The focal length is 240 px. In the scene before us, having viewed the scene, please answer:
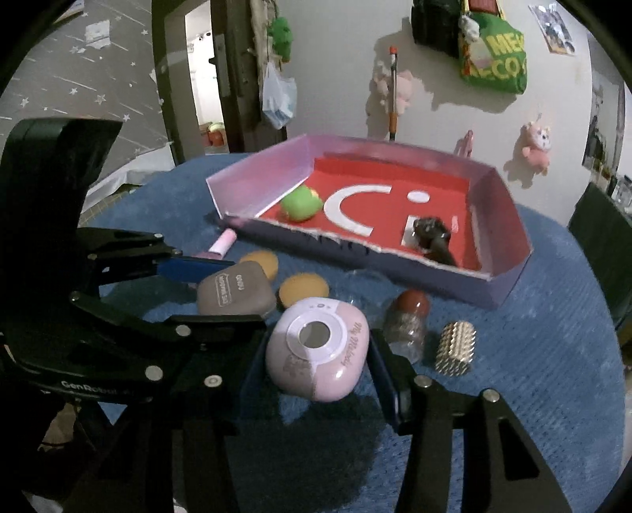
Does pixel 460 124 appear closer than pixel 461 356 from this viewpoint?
No

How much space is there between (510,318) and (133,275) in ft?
0.975

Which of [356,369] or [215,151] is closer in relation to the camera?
[356,369]

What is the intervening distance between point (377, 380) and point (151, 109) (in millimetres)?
958

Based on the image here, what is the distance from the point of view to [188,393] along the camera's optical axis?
0.064 meters

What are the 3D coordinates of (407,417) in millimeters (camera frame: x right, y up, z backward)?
(29, -45, -63)

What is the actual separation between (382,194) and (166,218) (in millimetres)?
337

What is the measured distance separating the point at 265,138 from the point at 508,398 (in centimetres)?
114.5

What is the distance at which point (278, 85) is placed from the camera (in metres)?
0.743

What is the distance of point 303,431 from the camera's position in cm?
12.1

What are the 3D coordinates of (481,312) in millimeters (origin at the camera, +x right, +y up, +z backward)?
(140, -33, -171)

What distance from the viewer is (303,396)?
96mm

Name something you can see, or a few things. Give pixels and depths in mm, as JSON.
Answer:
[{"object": "green toy", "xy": [300, 203], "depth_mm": 256}, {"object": "purple tray", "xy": [506, 213], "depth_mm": 192}, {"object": "pink rounded case", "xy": [320, 349], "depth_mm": 99}, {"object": "grey eye shadow case", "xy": [235, 292], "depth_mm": 134}, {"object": "studded gold cylinder", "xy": [456, 347], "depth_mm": 129}, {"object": "brown cap", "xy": [413, 302], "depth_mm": 159}]

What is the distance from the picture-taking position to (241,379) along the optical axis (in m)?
0.077

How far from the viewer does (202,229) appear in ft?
0.952

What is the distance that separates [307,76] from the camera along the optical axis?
1032mm

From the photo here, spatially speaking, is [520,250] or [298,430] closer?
[298,430]

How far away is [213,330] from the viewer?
0.358 ft
